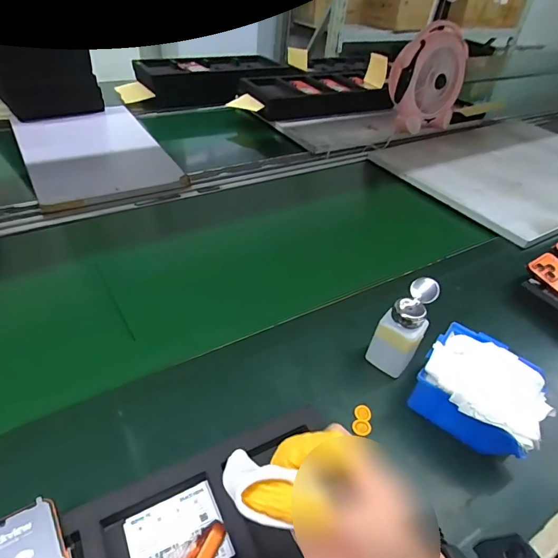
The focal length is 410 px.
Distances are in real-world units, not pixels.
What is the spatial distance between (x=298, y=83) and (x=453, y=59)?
42.1 cm

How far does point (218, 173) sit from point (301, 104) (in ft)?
1.875

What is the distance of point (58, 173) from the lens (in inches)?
31.45

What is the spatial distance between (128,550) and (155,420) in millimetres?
129

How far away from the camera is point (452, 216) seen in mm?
845

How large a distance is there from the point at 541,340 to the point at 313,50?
2.012m

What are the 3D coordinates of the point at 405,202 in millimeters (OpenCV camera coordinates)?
(291, -175, 951)

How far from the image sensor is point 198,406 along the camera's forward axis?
48.2 cm

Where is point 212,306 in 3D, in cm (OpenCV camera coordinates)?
(-13.5, 5.6, 84.3)

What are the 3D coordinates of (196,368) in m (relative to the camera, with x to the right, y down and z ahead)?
(-0.103, 0.112, 0.517)

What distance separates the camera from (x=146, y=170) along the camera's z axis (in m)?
0.863

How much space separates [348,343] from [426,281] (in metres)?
0.141

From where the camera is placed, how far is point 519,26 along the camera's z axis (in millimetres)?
2269

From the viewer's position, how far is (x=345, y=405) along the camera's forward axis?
0.510 m

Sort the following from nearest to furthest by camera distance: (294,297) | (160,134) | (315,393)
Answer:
1. (315,393)
2. (294,297)
3. (160,134)

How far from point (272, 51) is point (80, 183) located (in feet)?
6.157

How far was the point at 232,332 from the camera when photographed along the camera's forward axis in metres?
0.831

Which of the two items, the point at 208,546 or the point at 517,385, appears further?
the point at 517,385

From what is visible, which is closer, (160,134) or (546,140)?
(546,140)

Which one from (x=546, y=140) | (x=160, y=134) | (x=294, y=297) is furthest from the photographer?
(x=160, y=134)

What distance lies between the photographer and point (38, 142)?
0.945 meters

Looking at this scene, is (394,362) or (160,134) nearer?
(394,362)

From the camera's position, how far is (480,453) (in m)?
0.470
